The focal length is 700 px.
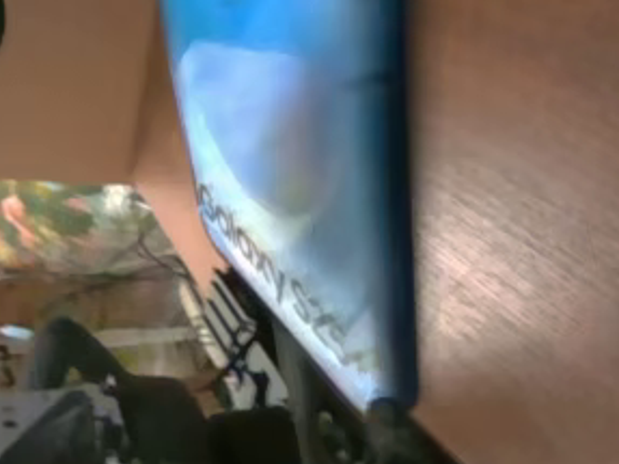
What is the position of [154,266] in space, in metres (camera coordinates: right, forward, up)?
(-0.546, 2.427, -0.118)

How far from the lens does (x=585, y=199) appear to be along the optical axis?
0.335 m

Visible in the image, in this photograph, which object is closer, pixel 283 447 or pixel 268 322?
pixel 283 447

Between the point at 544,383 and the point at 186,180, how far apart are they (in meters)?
0.469

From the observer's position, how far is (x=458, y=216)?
40.5cm

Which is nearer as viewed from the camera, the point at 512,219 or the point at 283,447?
the point at 512,219

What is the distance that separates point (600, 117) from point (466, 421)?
0.177m

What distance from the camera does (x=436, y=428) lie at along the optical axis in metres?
0.422

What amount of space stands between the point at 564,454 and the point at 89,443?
304 mm

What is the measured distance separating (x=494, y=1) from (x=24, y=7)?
558 mm

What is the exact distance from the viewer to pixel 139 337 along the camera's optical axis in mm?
2196

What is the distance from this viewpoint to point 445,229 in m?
0.413

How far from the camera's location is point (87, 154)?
0.854m

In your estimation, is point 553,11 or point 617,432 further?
point 553,11

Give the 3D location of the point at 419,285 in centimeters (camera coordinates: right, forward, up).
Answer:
(6.4, 43.3, -3.1)

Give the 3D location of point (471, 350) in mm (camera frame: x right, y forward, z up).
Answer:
(86, 397, -63)

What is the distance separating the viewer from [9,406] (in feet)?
1.250

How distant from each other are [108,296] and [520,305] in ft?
6.761

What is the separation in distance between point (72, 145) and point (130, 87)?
10.2 centimetres

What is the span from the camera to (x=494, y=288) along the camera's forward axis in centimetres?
38.3

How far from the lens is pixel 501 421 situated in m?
0.380

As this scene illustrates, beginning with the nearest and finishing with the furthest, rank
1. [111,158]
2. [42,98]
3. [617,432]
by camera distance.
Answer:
[617,432], [42,98], [111,158]

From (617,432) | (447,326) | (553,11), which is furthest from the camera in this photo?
(447,326)
